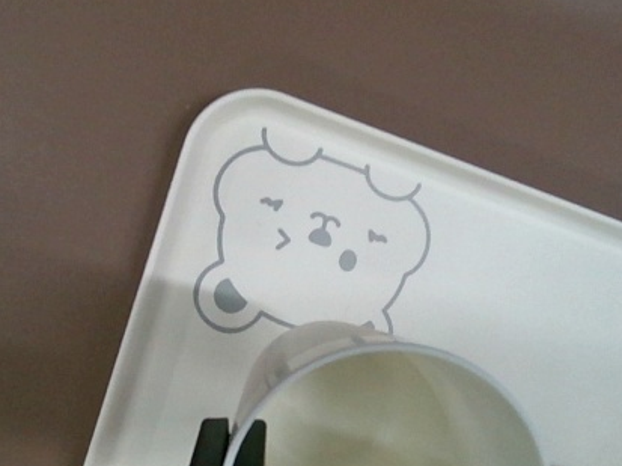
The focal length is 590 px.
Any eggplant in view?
Nope.
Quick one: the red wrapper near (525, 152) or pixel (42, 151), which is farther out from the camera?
Can't see any red wrapper.
